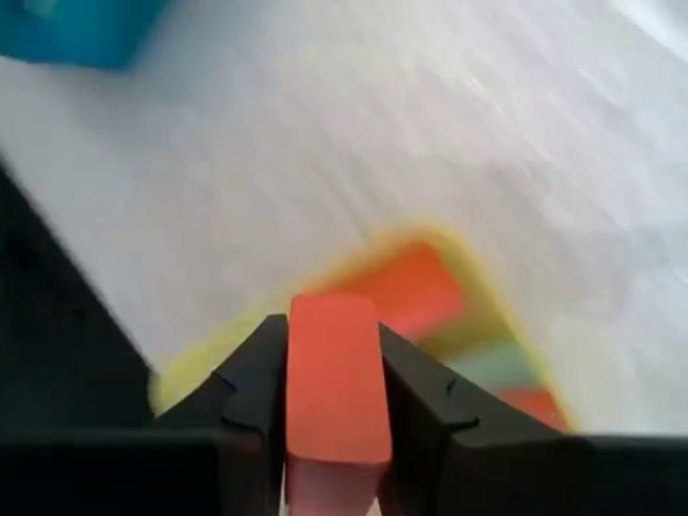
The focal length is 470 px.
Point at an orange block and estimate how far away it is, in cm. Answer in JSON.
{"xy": [338, 430], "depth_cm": 6.9}
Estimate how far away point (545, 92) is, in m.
0.175
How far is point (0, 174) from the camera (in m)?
0.306
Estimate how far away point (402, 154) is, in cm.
20.0
